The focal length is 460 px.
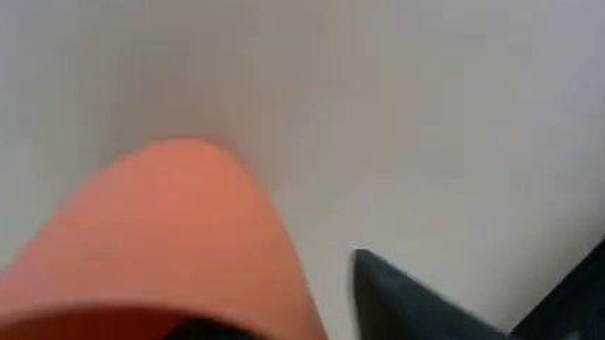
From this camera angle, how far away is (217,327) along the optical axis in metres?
0.068

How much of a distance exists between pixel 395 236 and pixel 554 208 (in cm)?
6.2

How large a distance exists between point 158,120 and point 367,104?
0.071 meters

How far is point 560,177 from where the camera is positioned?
0.177 metres

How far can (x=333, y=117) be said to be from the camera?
160mm

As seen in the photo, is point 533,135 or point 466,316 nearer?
point 466,316

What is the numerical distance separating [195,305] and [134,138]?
10.5 cm

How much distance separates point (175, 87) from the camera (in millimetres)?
152

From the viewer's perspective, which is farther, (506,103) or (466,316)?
(506,103)

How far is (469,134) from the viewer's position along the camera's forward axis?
6.57 inches

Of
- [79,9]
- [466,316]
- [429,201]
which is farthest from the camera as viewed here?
[429,201]

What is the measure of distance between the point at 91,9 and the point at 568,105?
159 millimetres

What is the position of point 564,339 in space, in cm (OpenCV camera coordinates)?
(10.8, 7.0, 19.1)

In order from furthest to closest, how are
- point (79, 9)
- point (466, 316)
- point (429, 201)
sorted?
1. point (429, 201)
2. point (79, 9)
3. point (466, 316)

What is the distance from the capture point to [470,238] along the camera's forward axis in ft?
0.617

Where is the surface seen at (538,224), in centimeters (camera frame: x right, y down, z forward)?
(9.3, 2.2, 18.7)

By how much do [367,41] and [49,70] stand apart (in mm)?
102

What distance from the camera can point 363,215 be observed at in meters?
0.180

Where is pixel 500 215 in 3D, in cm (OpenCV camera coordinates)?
(7.7, 1.8, 18.4)

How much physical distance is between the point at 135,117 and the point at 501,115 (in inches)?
4.93

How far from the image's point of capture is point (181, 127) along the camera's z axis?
158 mm

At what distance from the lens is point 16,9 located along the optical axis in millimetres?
138

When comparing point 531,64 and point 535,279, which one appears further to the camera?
point 535,279
